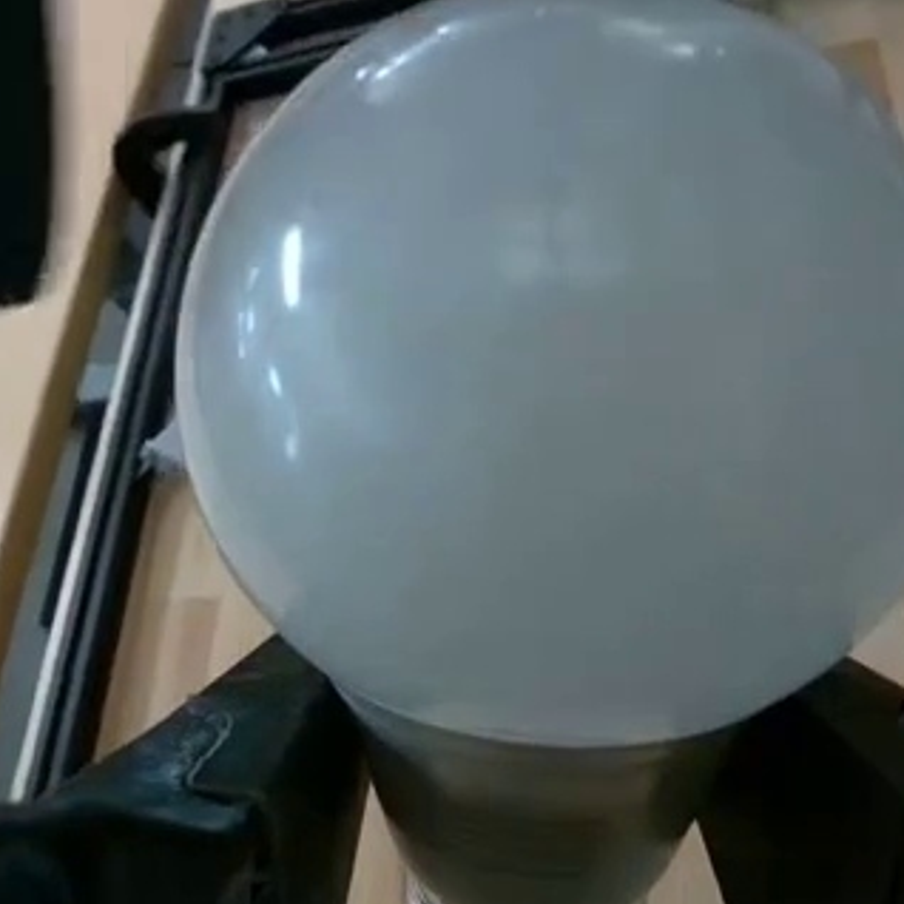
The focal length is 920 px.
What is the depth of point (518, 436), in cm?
6.1
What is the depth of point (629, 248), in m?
0.060
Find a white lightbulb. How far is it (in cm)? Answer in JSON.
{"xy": [564, 351], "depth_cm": 6.0}
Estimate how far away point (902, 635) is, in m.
0.363
